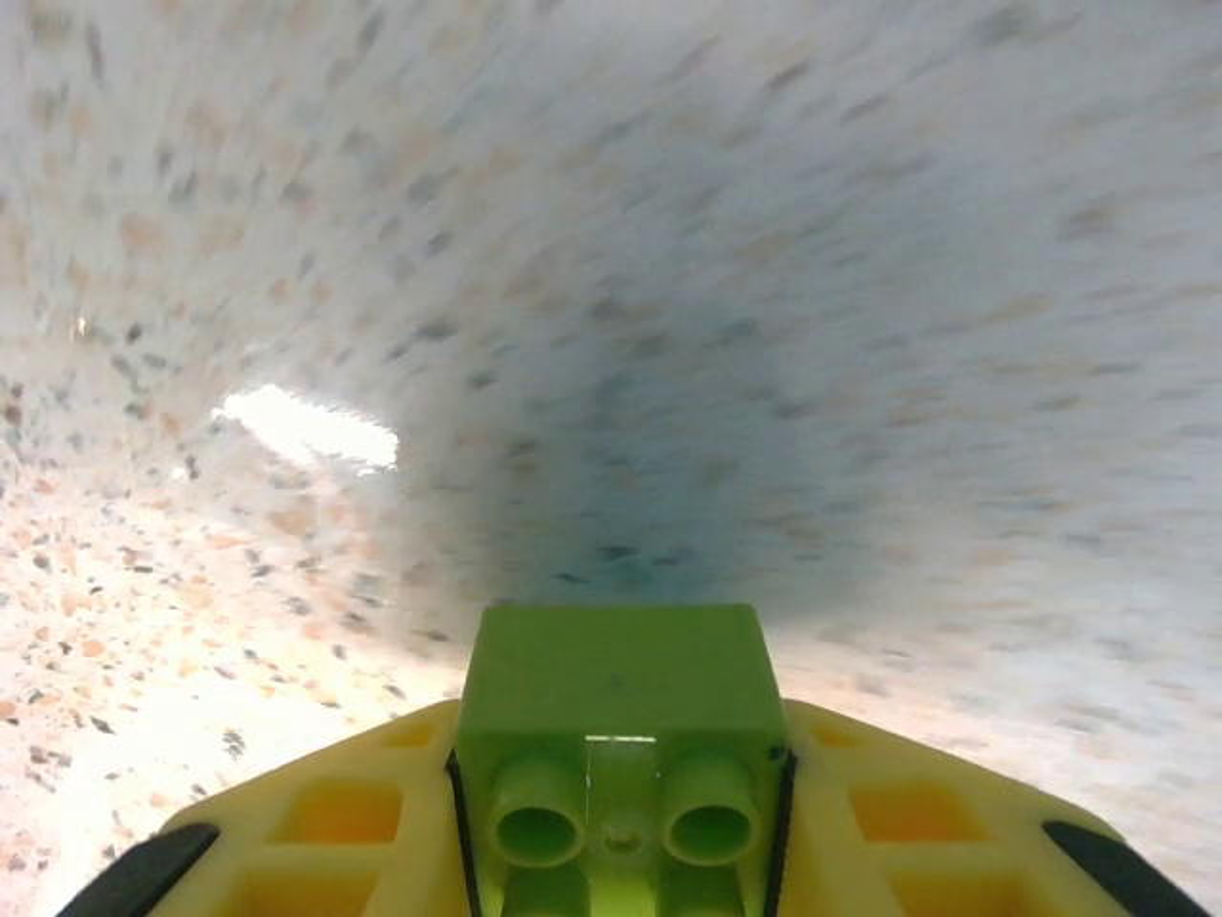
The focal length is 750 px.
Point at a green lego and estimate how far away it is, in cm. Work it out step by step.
Location: (621, 746)
Edge pixels: (457, 761), (787, 761)
Size in pixels = 787 - 457 = 330 px
Actual size ~ 3.2 cm
Depth = focal length * actual size / size in pixels = 750 * 3.2 / 330 = 7.3 cm
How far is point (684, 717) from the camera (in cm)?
7.2
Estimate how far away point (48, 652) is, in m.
0.105
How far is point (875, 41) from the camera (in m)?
0.079
